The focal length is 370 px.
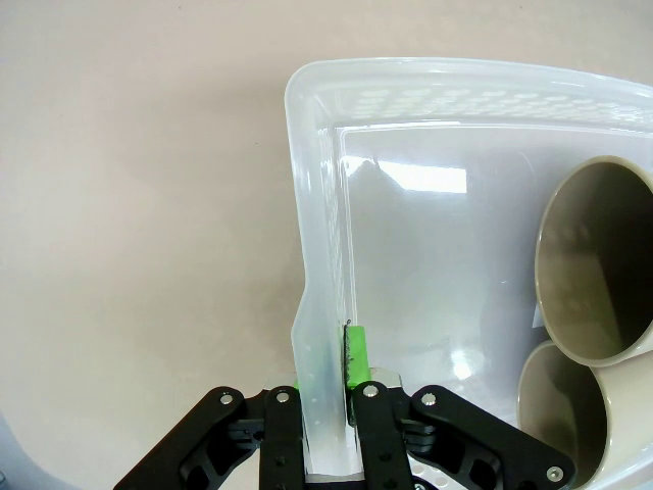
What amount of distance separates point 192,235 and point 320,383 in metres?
0.125

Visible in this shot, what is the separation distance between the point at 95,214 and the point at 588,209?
276mm

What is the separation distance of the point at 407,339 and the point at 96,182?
207 millimetres

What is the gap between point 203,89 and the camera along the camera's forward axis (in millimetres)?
172

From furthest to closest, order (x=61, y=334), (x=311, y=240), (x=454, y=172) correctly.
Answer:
(x=61, y=334), (x=454, y=172), (x=311, y=240)

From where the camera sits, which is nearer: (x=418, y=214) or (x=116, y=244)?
(x=418, y=214)

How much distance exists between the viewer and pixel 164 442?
8.0 cm

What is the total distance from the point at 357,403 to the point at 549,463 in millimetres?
56

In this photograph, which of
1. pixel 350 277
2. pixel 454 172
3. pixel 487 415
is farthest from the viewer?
pixel 350 277

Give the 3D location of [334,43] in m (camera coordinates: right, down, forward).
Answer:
(0.004, -0.101, 0.161)

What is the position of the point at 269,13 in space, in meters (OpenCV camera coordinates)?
(-0.028, -0.119, 0.158)

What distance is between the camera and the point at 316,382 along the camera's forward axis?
10.9 cm

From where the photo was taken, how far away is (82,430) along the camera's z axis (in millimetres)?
269

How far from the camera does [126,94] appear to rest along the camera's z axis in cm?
17.5

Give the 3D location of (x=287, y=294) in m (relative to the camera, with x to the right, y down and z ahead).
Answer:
(-0.022, 0.025, 0.204)

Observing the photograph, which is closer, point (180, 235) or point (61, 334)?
point (180, 235)

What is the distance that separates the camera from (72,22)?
0.161 metres

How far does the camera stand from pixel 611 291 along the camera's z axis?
0.510 feet

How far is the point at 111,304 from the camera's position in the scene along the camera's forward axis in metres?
0.218

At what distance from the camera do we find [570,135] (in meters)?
0.164

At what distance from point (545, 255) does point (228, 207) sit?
16.5 cm

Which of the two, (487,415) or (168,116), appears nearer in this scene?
(487,415)

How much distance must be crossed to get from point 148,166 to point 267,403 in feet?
0.495
